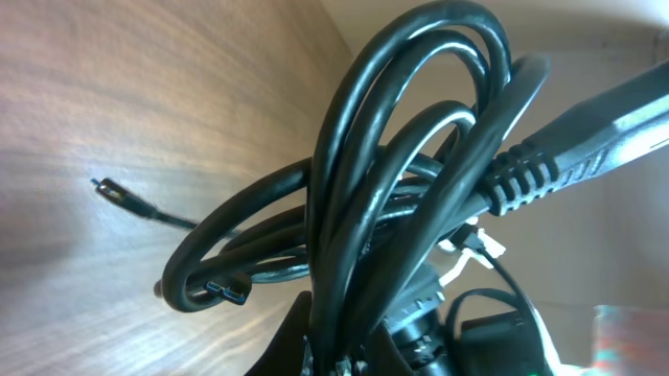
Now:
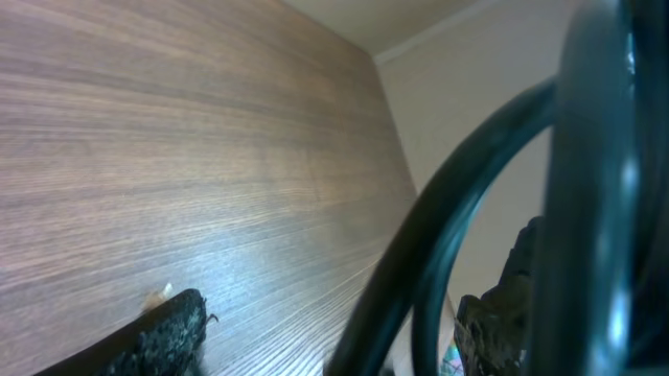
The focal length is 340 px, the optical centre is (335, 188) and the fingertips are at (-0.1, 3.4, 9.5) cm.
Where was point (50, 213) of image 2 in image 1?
[10, 80]
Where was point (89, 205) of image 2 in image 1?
[53, 88]
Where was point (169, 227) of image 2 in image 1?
[127, 143]
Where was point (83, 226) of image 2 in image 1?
[41, 108]
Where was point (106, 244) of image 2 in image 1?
[57, 137]
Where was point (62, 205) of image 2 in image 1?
[26, 77]
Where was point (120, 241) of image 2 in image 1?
[74, 139]
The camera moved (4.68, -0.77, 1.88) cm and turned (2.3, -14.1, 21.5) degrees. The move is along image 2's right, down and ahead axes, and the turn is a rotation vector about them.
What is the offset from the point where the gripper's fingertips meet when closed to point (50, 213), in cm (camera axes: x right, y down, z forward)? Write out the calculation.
Match in image 1: (10, 80)
Lens distortion: small
Without the rotation = (10, 80) rotated by (-2.3, 14.1, -21.5) degrees = (131, 202)
Shift in x = 131 - 50 = 81 px
Pixels from centre = 131 - 335 = -204 px
Depth = (focal length * move right - pixels from centre * move ahead) / shift = (340 * 4.68 - (-204) * 1.88) / 81 = (1591.2 - (-383.52)) / 81 = 1974.72 / 81 = 24.4 cm
Right of the camera ~ -20.7 cm
Down from the camera ~ 1.8 cm
From the fingertips = (right, down, depth) - fingertips = (-20.7, 1.8, 24.4) - (-0.1, 3.4, 9.5) = (-20.6, -1.6, 14.9) cm
Is that point where the fingertips would close? no
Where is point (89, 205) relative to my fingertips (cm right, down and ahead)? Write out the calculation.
Match in image 1: (53, 88)
Lens distortion: small
Without the rotation = (53, 88) rotated by (-2.3, 14.1, -21.5) degrees = (161, 195)
Shift in x = 161 - 89 = 72 px
Pixels from centre = 161 - 335 = -174 px
Depth = (focal length * move right - pixels from centre * move ahead) / shift = (340 * 4.68 - (-174) * 1.88) / 72 = (1591.2 - (-327.12)) / 72 = 1918.32 / 72 = 26.6 cm
Right of the camera ~ -19.5 cm
Down from the camera ~ 1.3 cm
From the fingertips = (right, down, depth) - fingertips = (-19.5, 1.3, 26.6) - (-0.1, 3.4, 9.5) = (-19.4, -2.1, 17.1) cm
Is that point where the fingertips would close? no
